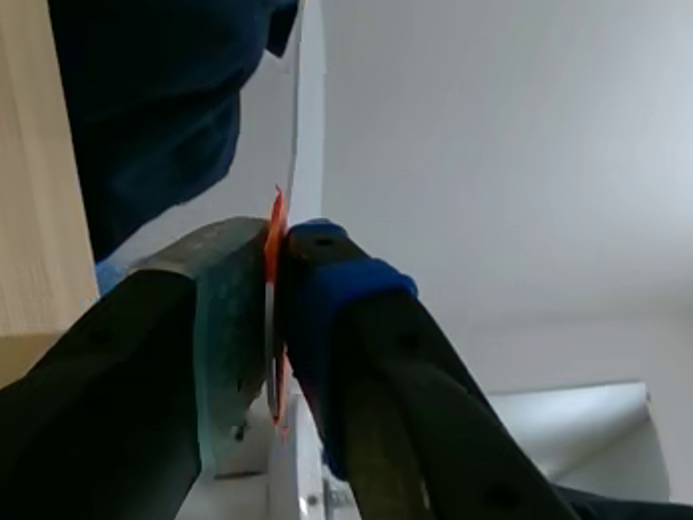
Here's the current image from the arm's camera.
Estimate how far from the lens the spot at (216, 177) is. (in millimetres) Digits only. 686
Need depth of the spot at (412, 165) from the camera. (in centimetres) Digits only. 171.5
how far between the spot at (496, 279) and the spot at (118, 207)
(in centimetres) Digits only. 176.0
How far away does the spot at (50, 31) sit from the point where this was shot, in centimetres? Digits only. 44.7
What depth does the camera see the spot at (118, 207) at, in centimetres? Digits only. 59.9
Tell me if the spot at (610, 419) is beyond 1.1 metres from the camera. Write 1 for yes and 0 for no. 1
